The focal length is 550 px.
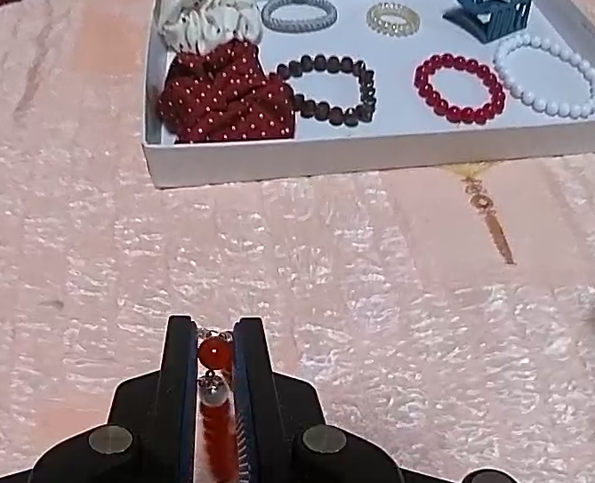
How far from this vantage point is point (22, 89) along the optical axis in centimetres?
35.8

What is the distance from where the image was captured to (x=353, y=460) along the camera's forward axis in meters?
0.07

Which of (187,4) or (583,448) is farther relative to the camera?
(187,4)

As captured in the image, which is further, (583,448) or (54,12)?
(54,12)

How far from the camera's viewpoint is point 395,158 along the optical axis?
304mm

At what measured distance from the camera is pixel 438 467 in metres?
0.21

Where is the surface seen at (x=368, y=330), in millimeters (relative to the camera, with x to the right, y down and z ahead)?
(34, 41, 252)

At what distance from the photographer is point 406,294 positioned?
264 mm

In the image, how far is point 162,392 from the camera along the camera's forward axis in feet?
0.30

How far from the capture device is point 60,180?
0.995 ft

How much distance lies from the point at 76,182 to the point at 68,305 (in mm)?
84

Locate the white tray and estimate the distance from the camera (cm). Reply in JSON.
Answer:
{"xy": [396, 156], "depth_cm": 30.3}

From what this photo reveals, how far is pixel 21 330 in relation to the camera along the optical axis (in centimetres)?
24.5

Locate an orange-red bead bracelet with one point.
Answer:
(215, 356)

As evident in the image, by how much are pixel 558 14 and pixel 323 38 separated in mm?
214

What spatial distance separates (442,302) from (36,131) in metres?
0.27

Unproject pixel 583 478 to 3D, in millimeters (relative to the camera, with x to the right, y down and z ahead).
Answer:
(132, 106, 206)

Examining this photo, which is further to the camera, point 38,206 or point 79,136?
point 79,136
